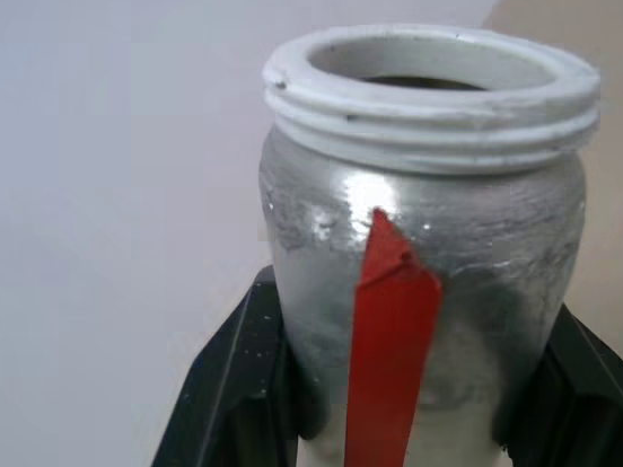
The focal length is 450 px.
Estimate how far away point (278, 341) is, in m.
0.06
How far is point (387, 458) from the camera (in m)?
0.07
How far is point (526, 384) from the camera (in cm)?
6.7
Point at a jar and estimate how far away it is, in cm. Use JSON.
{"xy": [426, 253], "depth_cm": 5.4}
